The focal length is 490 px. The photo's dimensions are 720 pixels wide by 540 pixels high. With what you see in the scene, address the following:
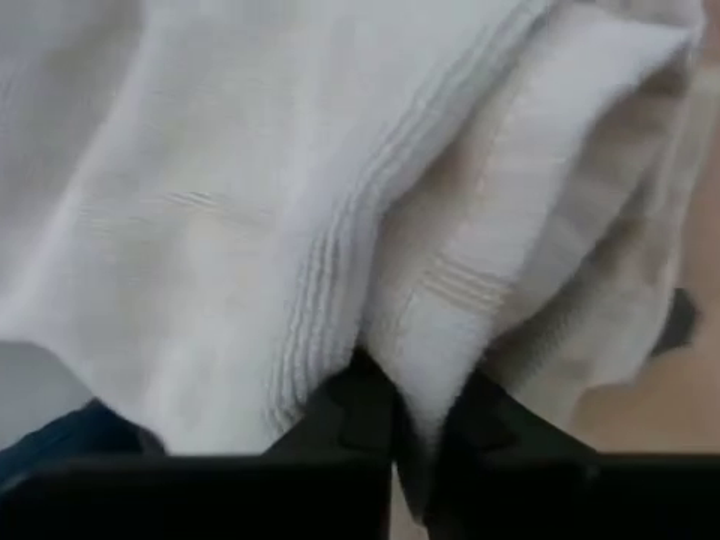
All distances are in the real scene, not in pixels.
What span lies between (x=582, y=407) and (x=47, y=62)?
199 millimetres

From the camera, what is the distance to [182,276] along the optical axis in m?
0.12

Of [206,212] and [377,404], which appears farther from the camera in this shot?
[206,212]

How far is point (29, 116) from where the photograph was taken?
0.14 metres

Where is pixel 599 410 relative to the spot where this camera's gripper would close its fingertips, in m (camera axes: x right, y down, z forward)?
(0.072, 0.029, 0.055)

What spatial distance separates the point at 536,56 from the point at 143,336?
0.365 ft

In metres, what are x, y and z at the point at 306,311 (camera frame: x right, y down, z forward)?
(-0.009, 0.007, 0.080)

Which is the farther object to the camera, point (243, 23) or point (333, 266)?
point (243, 23)

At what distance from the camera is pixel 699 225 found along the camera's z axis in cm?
15.4

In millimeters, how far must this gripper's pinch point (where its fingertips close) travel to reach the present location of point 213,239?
51

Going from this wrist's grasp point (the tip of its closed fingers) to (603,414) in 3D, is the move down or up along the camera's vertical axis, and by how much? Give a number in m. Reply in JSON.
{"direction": "down", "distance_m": 0.030}

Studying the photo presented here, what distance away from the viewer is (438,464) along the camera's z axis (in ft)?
0.24

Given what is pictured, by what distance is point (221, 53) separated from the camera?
0.12 meters

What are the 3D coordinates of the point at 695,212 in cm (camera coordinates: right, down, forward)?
(10.8, -1.8, 15.5)

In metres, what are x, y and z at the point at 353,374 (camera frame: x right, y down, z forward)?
(-0.001, 0.017, 0.079)

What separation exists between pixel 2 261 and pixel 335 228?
4.92 inches

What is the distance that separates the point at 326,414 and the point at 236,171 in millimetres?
70

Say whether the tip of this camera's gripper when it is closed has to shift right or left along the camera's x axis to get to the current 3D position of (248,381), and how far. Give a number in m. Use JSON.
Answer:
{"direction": "left", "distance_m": 0.030}

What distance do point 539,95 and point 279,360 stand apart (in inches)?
2.39

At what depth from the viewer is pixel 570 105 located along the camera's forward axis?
0.07m

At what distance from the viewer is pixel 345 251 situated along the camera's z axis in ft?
0.26

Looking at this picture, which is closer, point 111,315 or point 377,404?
point 377,404

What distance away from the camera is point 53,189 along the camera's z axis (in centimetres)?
14.2

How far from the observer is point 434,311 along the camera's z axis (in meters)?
0.08

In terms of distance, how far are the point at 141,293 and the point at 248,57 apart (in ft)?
0.22
